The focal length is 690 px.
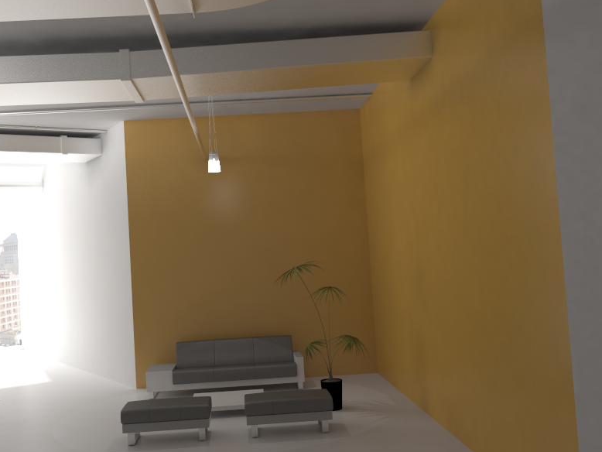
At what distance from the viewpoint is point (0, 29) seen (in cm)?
680

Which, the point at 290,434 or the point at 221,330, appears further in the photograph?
the point at 221,330

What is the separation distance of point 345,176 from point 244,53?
15.7ft

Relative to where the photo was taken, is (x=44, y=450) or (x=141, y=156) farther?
(x=141, y=156)

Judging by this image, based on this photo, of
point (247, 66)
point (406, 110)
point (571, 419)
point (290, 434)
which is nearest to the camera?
point (571, 419)

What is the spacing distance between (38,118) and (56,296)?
5.57 meters

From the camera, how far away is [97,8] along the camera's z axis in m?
5.41

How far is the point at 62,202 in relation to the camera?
14597mm

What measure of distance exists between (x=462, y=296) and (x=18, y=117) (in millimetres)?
7553

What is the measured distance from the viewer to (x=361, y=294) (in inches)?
460

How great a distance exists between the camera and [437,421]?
814 centimetres

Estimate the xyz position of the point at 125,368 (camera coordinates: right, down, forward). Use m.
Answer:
(-3.01, 2.45, 11.67)

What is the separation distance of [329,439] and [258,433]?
0.89m

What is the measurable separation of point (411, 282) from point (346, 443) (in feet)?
7.94

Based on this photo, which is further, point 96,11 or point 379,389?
point 379,389

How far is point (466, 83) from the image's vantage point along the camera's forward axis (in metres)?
6.47

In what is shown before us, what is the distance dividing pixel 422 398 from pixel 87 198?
304 inches

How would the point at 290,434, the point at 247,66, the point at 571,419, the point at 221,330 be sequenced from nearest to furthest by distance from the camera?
the point at 571,419 → the point at 247,66 → the point at 290,434 → the point at 221,330

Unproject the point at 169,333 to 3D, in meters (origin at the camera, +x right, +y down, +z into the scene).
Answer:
(-2.19, 1.80, 11.37)

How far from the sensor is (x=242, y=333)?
1148 cm

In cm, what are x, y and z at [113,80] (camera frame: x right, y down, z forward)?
(-200, -155, 721)

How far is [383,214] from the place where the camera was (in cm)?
1045

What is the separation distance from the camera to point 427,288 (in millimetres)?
8231
